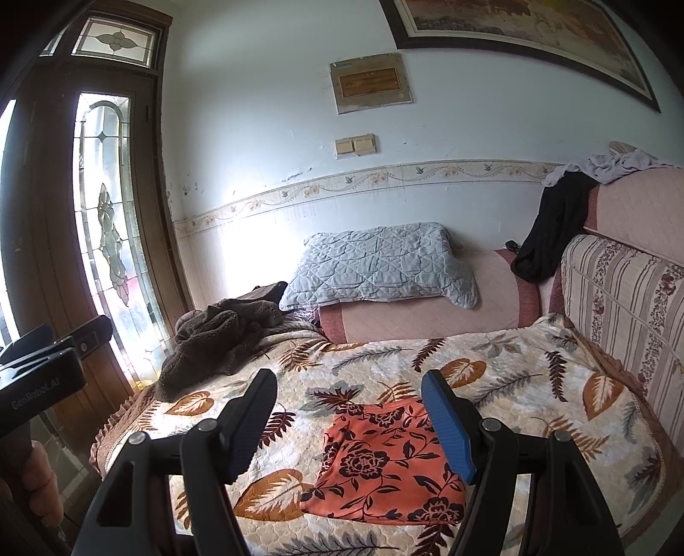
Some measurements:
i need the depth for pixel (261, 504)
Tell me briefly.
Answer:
From where the picture was taken, pixel (261, 504) is about 34.0cm away.
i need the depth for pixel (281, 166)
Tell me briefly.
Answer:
From where the picture was taken, pixel (281, 166) is about 106.7cm away.
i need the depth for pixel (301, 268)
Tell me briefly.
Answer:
From where the picture was taken, pixel (301, 268) is about 91.9cm away.
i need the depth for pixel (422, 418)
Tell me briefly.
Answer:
From where the picture was taken, pixel (422, 418) is about 45.2cm away.
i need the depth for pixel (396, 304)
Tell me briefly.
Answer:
From where the picture was taken, pixel (396, 304) is about 86.2cm away.
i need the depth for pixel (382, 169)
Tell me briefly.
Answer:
From where the picture was taken, pixel (382, 169) is about 99.3cm away.
